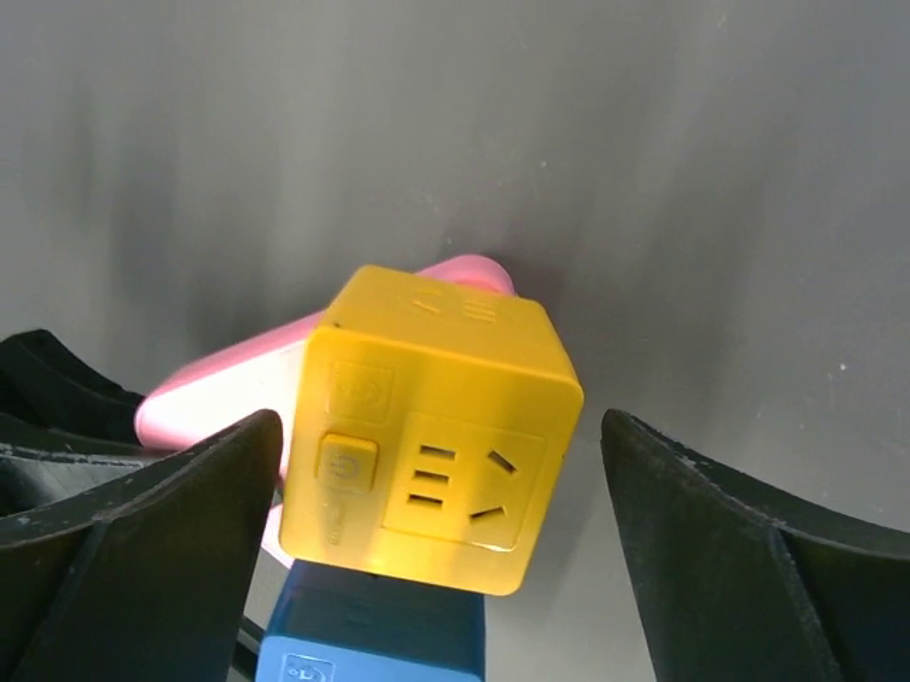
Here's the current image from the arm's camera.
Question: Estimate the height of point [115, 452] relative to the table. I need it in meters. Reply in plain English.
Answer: It's 0.083 m up.

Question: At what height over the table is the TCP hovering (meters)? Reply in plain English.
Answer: I'd estimate 0.061 m.

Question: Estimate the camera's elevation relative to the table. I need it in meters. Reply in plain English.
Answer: The camera is at 0.186 m.

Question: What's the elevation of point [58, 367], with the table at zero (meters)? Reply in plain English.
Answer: It's 0.065 m up.

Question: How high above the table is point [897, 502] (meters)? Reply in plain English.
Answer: It's 0.000 m up.

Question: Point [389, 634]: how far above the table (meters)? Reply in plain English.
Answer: It's 0.080 m up.

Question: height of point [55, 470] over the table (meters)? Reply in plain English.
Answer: It's 0.098 m up.

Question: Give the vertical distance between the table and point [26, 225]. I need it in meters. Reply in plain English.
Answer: It's 0.000 m up.

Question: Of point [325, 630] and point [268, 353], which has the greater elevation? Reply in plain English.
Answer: Point [325, 630] is higher.

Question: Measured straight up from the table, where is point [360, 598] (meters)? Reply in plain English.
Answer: It's 0.076 m up.

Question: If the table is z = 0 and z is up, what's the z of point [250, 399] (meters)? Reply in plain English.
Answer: Its height is 0.059 m.

